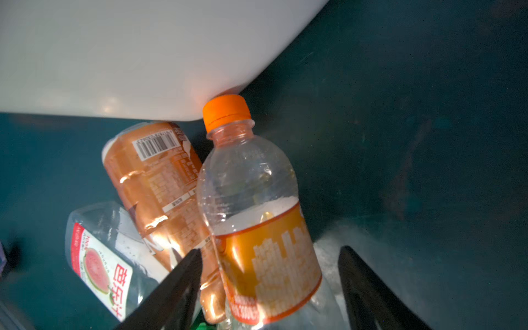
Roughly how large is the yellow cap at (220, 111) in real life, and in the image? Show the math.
Actual span: about 2.8 cm
Opposite edges: (203, 117), (246, 103)
Apparent span = sqrt((246 - 203)^2 + (117 - 103)^2) = 45 px
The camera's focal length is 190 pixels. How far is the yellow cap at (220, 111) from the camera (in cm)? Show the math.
Distance from the camera = focal length * actual span / apparent span = 190 * 2.8 / 45 = 11.8 cm
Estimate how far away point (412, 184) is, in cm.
10.9
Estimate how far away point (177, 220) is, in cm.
11.6
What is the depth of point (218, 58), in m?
0.092
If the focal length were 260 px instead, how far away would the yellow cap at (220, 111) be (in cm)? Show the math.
Distance from the camera = focal length * actual span / apparent span = 260 * 2.8 / 45 = 16.2 cm
